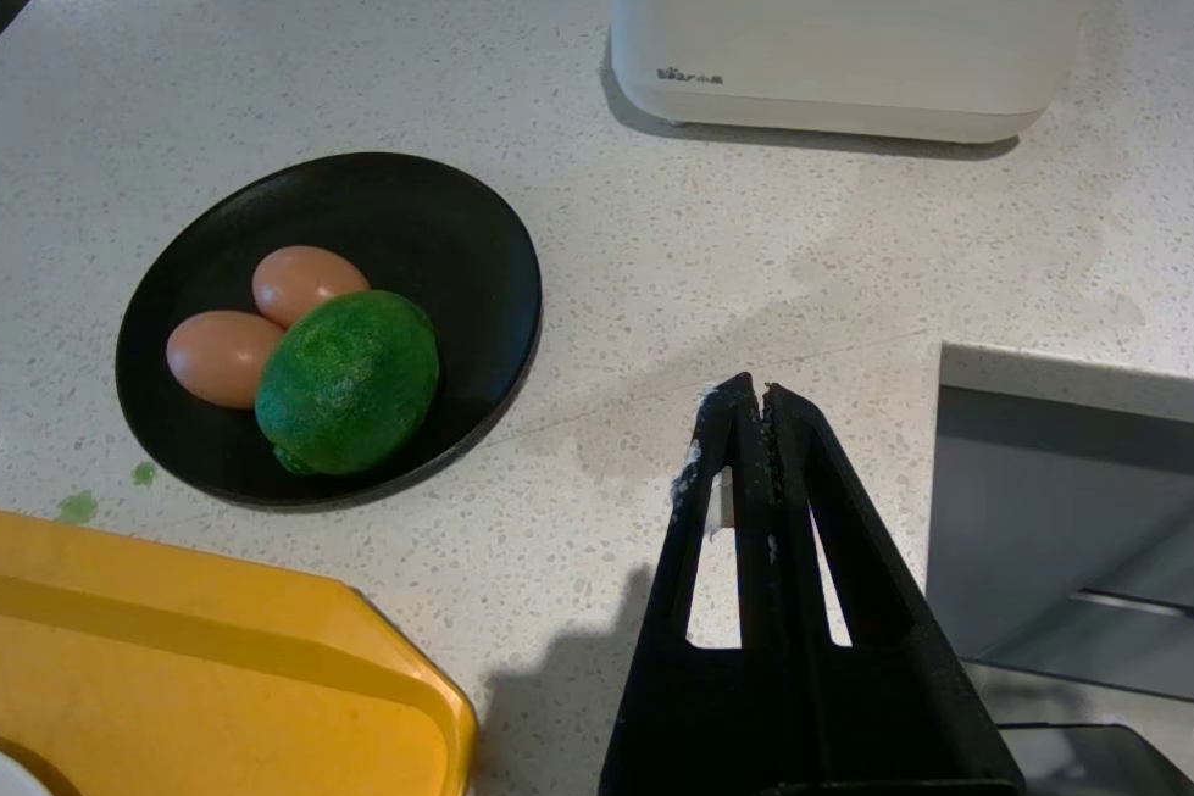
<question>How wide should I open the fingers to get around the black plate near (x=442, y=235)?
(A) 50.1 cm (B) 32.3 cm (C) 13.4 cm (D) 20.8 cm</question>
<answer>D</answer>
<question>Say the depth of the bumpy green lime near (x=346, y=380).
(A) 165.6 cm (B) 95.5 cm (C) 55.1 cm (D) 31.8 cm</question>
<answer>D</answer>
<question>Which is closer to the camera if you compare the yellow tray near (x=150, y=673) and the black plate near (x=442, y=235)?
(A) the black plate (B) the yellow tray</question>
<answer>B</answer>
